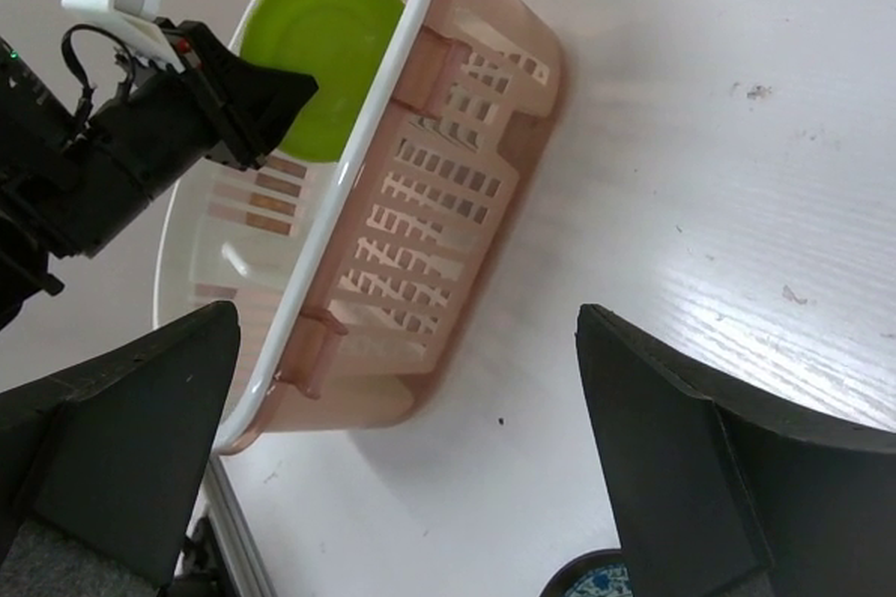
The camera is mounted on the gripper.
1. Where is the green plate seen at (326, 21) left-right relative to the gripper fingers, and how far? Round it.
left 0.07 metres
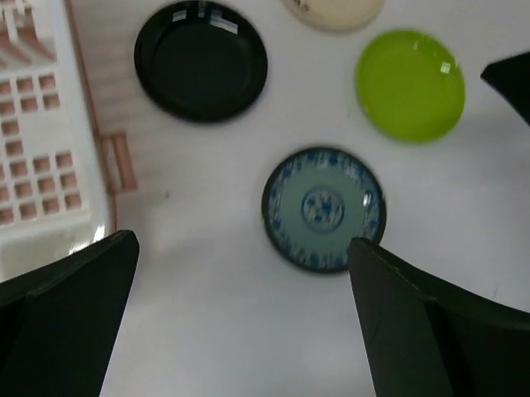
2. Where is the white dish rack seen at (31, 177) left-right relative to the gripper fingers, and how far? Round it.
left 0.22 metres
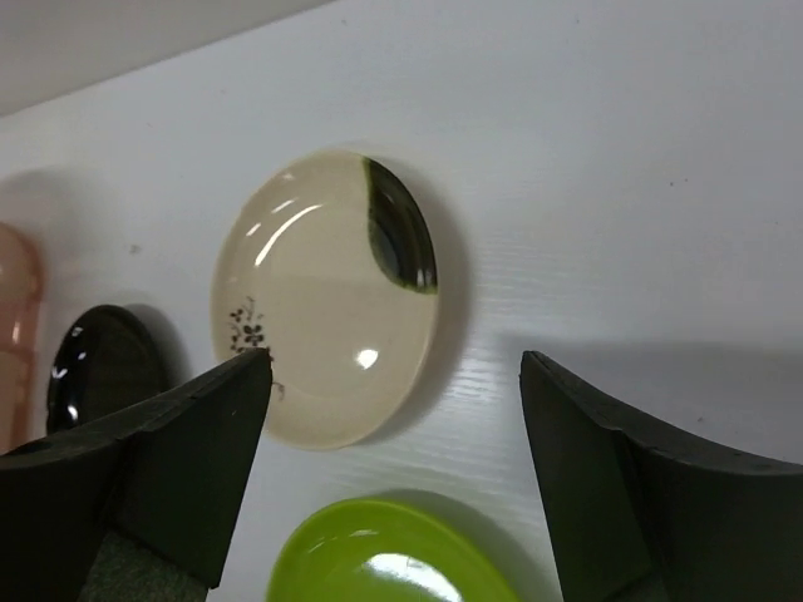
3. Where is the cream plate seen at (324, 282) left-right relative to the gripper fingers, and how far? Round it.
left 0.04 metres
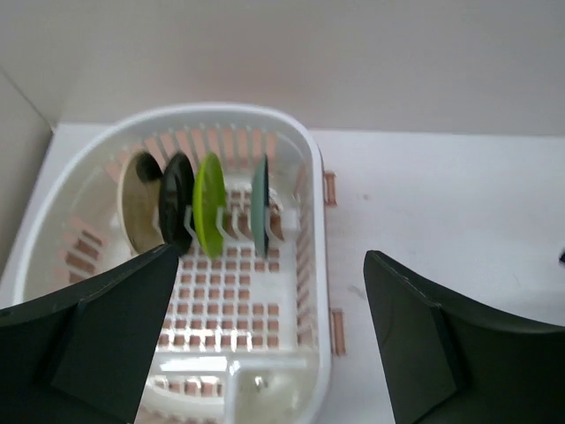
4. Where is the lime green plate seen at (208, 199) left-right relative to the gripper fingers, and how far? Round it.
left 0.09 metres
